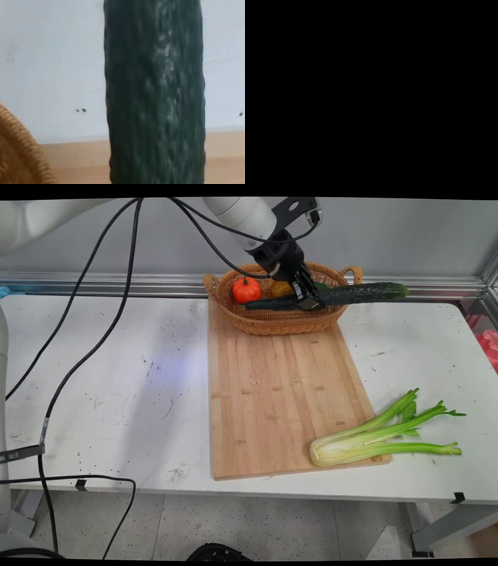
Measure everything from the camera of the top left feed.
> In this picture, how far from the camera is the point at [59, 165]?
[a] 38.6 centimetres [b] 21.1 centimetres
[a]
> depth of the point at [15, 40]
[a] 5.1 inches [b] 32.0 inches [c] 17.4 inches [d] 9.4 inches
[c]
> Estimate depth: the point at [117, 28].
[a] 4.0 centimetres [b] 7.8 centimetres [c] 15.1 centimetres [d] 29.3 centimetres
[c]
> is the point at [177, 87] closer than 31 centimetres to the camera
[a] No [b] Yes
[b]
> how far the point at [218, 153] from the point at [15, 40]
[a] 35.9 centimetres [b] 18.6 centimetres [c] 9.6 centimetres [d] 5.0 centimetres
[b]
